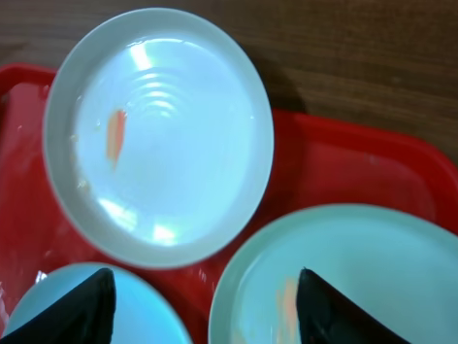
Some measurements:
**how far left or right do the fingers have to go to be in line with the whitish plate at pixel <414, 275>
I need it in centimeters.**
Roughly 12.9 centimeters to the right for the whitish plate at pixel <414, 275>.

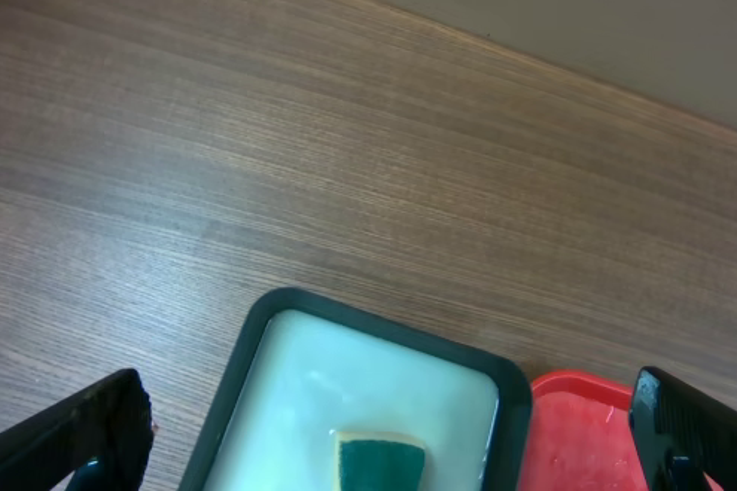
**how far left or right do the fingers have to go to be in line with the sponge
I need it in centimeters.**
Roughly 0.5 centimeters to the left for the sponge.

